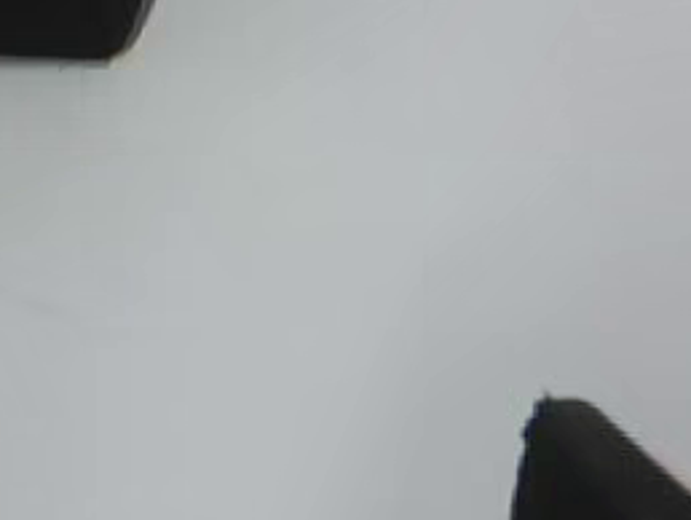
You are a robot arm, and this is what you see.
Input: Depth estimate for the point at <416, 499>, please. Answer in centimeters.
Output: About 36.6 cm.
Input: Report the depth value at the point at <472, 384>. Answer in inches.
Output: Its depth is about 15.1 in.
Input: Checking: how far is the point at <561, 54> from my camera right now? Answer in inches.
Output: 17.3 in or so.
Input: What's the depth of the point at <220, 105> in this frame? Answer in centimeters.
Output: Close to 43.1 cm.
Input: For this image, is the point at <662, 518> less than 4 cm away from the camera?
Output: No
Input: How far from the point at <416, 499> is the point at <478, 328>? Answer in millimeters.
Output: About 56 mm apart.
